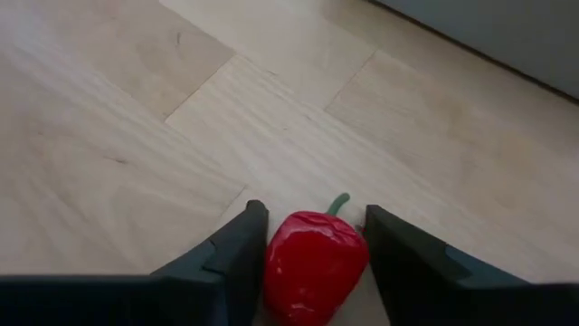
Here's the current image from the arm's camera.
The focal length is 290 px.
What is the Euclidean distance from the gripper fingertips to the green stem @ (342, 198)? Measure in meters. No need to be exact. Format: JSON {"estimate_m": 0.01}
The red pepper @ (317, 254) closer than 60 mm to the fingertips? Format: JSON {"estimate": true}
